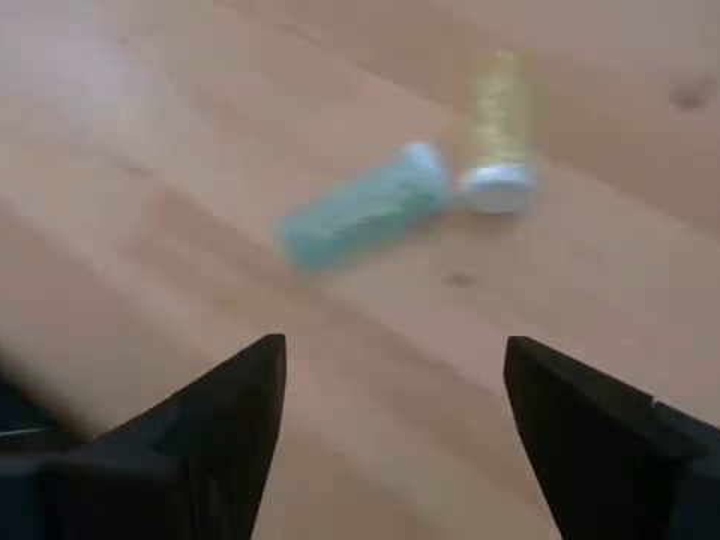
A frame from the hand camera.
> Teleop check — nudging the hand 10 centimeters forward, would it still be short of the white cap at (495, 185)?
nope
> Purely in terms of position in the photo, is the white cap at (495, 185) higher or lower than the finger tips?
higher
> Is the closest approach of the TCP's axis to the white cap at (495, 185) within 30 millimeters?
nope
